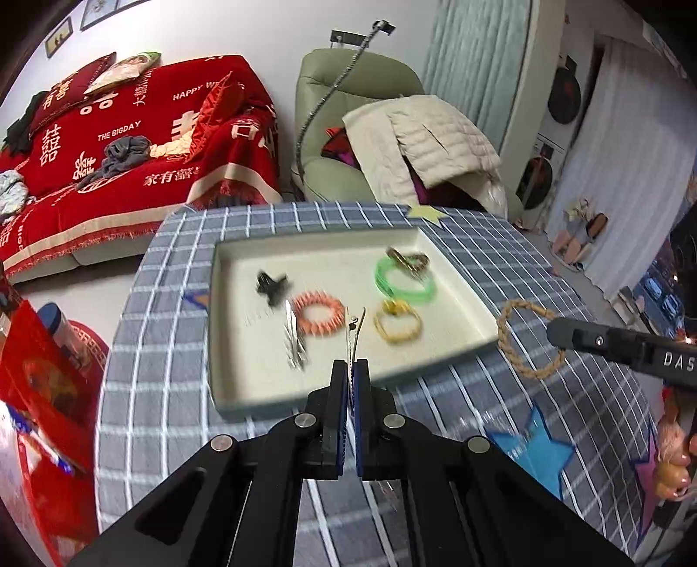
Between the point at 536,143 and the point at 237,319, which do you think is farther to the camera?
the point at 536,143

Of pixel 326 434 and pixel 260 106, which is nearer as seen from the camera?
pixel 326 434

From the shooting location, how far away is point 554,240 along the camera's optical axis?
6.138 feet

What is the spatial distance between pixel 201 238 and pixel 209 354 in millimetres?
238

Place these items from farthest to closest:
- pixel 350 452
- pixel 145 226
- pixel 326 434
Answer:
pixel 145 226
pixel 350 452
pixel 326 434

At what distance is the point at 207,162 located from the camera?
0.705 meters

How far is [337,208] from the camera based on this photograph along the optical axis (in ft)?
1.503

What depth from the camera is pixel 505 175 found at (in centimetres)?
124.1

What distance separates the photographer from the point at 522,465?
0.180 m

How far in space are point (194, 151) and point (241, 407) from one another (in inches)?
42.34

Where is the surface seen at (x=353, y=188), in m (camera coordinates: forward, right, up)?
(0.694, 0.006, 0.301)

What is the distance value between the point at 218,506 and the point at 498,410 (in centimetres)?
26.0

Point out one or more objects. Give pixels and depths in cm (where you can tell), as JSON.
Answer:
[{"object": "tray", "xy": [458, 271], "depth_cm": 32.9}, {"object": "checked tablecloth", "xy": [566, 392], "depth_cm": 24.3}, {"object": "silver hair clip", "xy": [355, 333]}]

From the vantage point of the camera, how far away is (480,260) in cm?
41.9

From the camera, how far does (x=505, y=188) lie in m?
1.018

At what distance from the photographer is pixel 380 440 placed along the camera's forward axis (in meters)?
0.075

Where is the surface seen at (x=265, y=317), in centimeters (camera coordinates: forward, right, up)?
(26.4, -8.8, -2.0)

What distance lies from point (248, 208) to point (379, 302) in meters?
0.288
